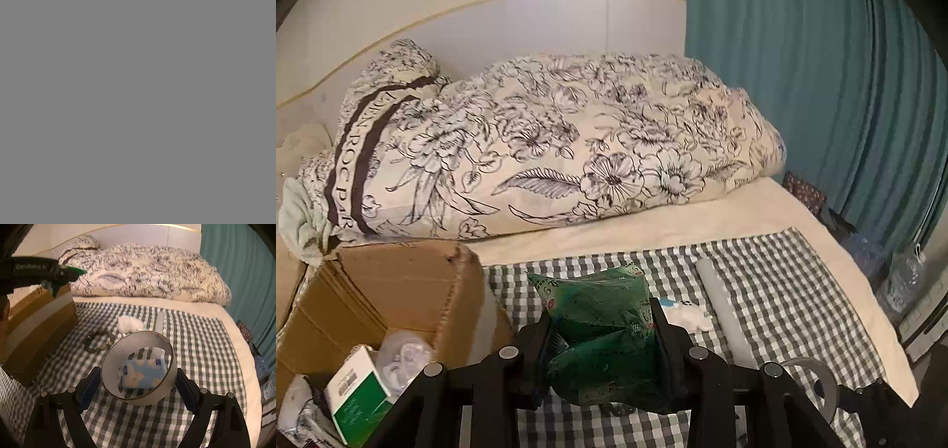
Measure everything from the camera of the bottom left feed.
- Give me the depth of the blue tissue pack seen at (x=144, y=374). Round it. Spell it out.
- seventeen centimetres
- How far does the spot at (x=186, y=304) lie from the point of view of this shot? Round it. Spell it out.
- forty-one centimetres
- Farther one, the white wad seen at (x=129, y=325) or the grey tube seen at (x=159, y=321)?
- the grey tube
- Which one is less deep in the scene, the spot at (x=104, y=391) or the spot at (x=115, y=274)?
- the spot at (x=104, y=391)
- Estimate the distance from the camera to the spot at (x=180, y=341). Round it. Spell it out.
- twenty-five centimetres
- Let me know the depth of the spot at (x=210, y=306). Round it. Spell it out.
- forty-one centimetres
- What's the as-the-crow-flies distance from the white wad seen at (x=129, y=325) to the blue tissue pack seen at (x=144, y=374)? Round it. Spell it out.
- thirteen centimetres
